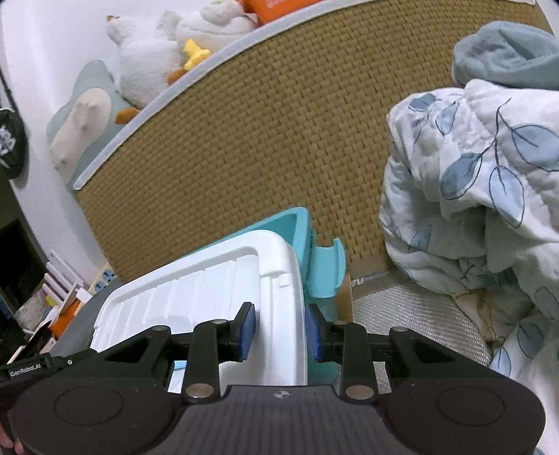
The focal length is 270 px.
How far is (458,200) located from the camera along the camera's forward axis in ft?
0.477

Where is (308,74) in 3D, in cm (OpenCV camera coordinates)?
(4.5, -23.7, 36.7)

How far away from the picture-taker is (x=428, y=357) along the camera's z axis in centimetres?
6.9

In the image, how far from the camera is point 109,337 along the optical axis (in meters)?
0.215

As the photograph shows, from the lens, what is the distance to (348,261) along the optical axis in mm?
422

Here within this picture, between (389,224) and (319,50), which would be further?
(319,50)

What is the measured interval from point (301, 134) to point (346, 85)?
106 mm

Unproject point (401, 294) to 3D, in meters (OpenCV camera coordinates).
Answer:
(0.166, 0.089, 0.332)

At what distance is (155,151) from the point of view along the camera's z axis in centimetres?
45.2

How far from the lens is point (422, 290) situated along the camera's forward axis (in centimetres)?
30.6

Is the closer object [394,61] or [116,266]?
[394,61]

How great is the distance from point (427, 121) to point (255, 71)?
29.2cm

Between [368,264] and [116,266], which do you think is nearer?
[368,264]

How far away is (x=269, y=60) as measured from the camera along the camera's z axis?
367mm

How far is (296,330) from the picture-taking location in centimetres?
12.5

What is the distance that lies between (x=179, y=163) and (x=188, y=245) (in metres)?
0.159

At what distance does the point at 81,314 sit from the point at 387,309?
615 millimetres

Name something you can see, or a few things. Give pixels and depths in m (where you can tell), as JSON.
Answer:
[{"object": "teal bin", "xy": [297, 224]}, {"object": "leaf-print quilt", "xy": [478, 180], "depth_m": 0.128}]
